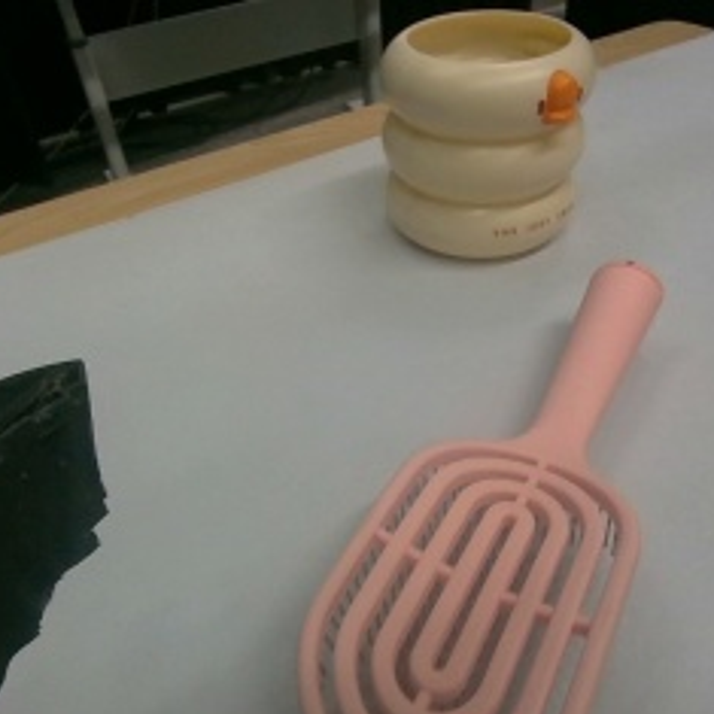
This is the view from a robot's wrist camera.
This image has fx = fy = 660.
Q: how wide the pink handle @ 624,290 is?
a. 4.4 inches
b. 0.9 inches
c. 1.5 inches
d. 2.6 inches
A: b
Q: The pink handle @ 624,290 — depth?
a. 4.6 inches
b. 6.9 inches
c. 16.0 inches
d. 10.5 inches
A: d
